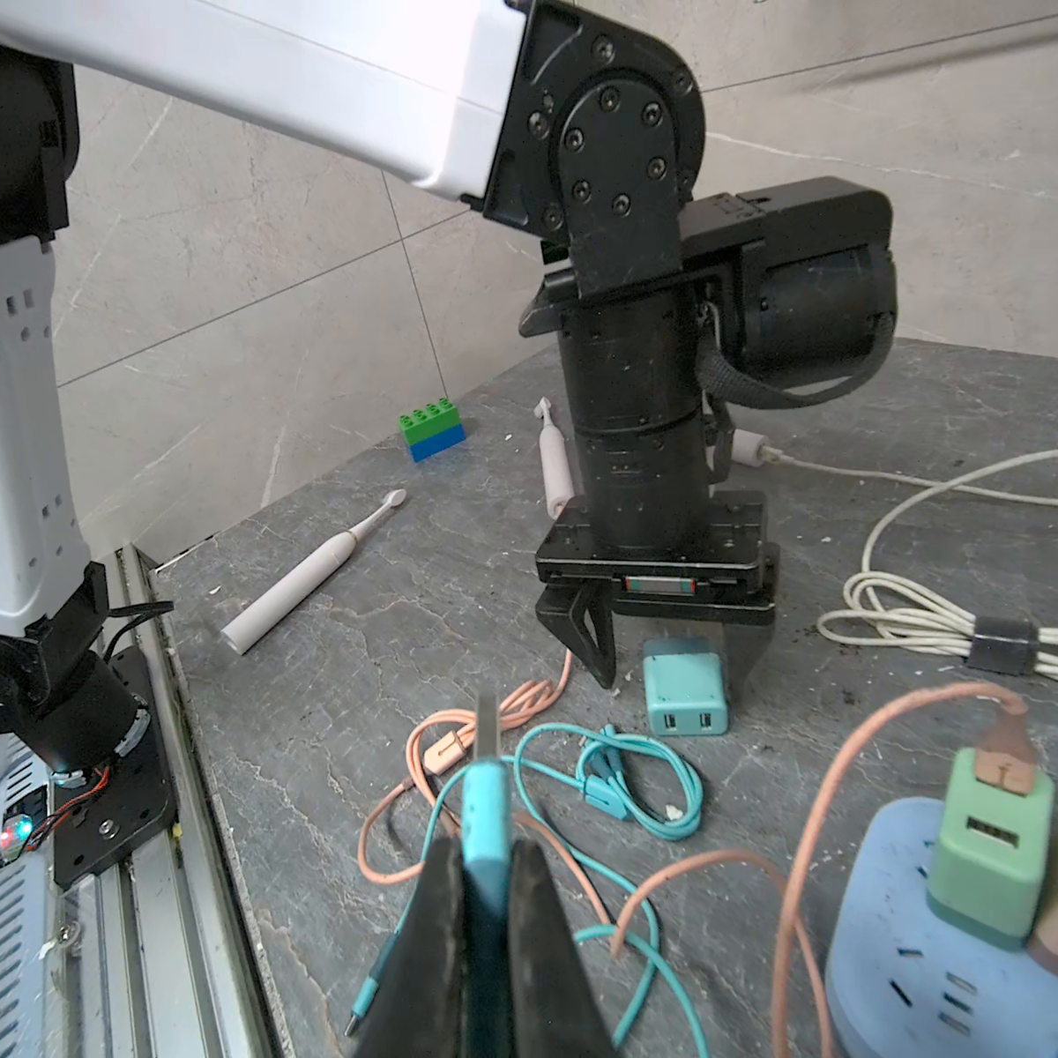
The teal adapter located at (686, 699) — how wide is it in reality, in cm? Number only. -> 4.2
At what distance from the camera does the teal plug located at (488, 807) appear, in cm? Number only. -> 8.7
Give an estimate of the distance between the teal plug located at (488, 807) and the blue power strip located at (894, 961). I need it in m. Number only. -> 0.210
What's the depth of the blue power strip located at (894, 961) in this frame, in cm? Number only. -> 20.5
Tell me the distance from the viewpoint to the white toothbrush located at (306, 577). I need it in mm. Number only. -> 506
